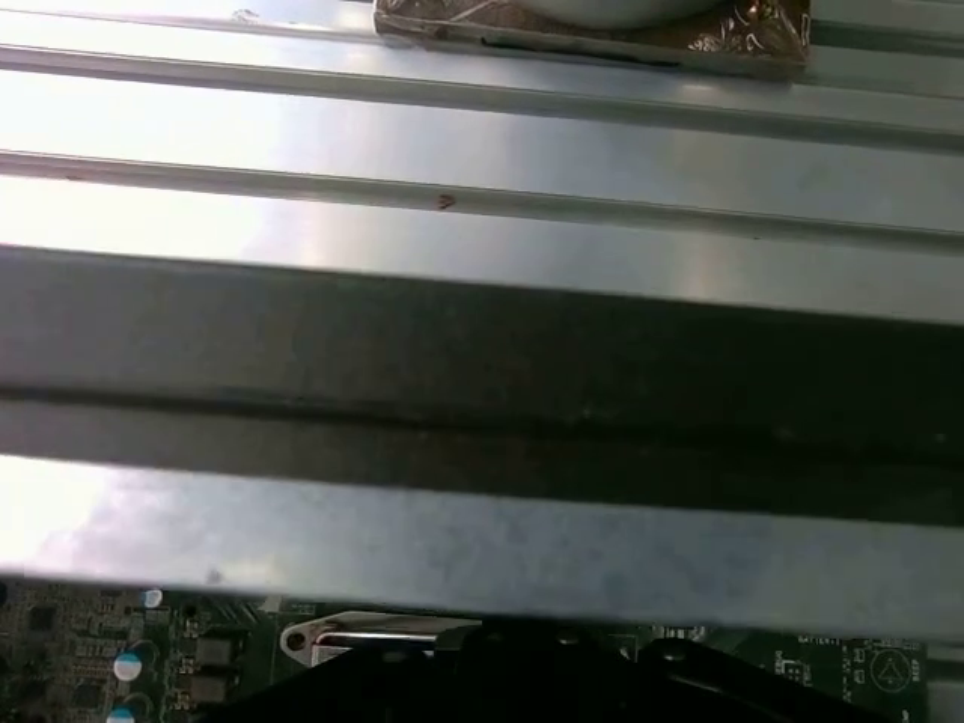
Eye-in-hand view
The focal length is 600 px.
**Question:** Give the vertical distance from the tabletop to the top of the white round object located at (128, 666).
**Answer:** 3.7 cm

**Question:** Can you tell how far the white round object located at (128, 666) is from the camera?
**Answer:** 16.4 cm

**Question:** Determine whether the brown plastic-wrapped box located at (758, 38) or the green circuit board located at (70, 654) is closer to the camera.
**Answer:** The green circuit board

